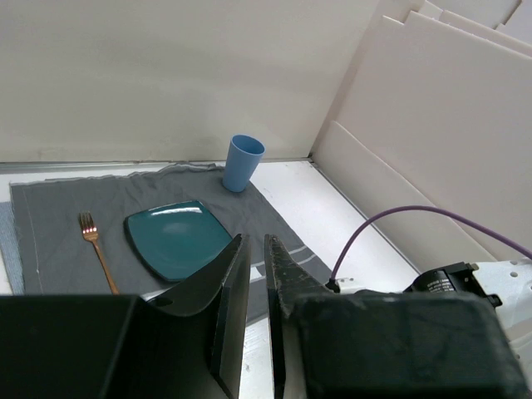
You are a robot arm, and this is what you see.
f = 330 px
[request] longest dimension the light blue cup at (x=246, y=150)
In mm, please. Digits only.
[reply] 140
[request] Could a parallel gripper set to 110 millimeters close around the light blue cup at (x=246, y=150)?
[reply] yes
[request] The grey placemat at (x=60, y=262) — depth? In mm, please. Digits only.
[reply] 511
